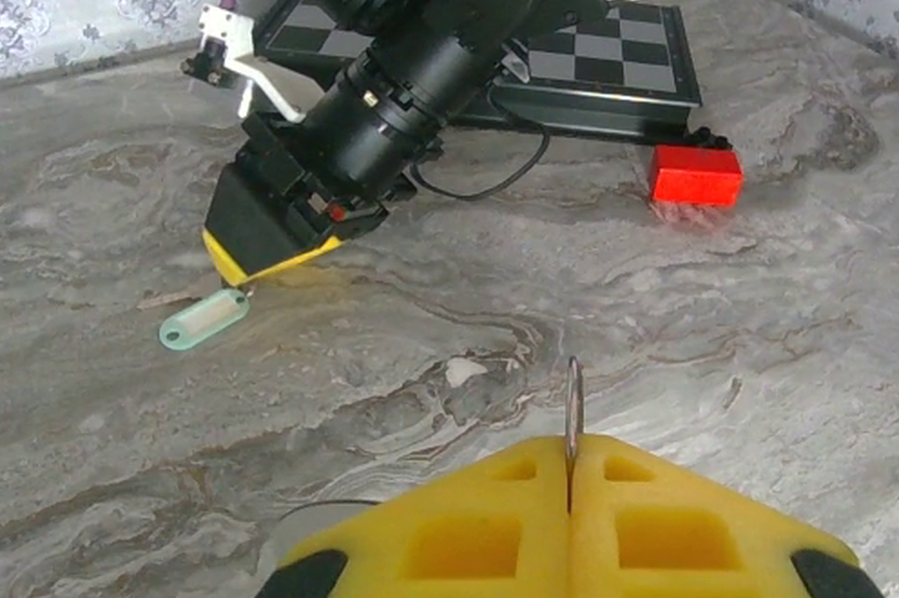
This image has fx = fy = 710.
If the photo were rotated a quarter turn counterclockwise, would the marble end up nearer the bottom or top?
Answer: top
After rotating the picture a whole turn, is the small red block at pixel (689, 174) on the left or right of the marble?
Answer: left
Say someone nudges the small red block at pixel (689, 174) straight toward the middle of the picture. Would it slide left or right?
Answer: left
